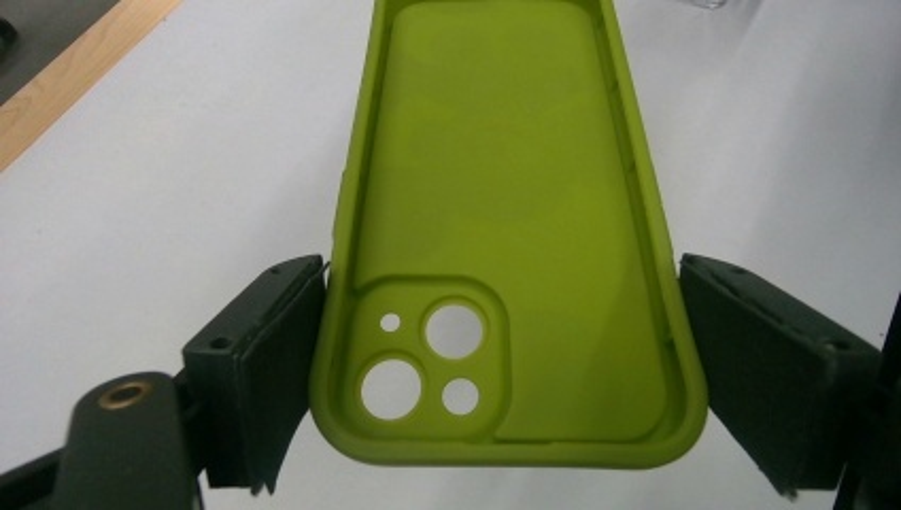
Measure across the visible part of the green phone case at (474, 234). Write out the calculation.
Actual size ≈ 6.8 cm
Edges: (334, 234), (668, 234)
Size in pixels = 668 − 334 = 334 px
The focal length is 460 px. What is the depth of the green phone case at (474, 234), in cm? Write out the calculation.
Depth = focal length × actual size / size in pixels = 460 × 6.8 / 334 = 9.4 cm
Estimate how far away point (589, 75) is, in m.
0.132
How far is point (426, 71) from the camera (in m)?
0.137
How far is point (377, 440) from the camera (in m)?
0.078
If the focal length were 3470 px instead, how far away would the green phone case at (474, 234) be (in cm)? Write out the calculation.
Depth = focal length × actual size / size in pixels = 3470 × 6.8 / 334 = 70.6 cm
